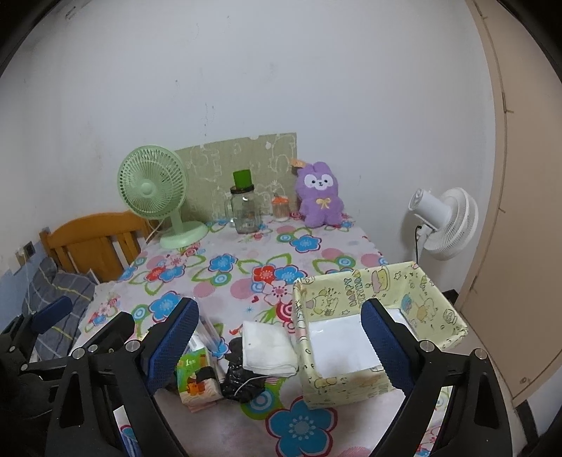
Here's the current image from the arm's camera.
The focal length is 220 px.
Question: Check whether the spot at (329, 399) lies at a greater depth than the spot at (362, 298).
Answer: Nope

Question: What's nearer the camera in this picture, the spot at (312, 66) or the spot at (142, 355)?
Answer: spot at (142, 355)

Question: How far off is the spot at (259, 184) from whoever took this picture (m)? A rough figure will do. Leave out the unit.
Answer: 0.74

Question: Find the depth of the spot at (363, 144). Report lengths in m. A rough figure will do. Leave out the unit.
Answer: 0.68

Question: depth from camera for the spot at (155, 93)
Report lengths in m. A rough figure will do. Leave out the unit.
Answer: 0.54

